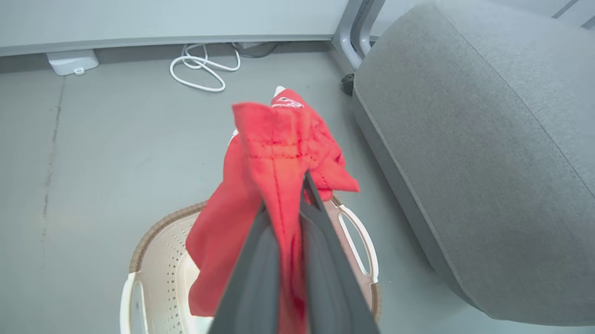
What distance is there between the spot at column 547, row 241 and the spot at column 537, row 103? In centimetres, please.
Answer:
approximately 17.4 centimeters
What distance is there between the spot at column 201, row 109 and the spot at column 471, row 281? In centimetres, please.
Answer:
approximately 63.3 centimeters
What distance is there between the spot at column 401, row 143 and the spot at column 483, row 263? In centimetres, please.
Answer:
approximately 23.1 centimeters
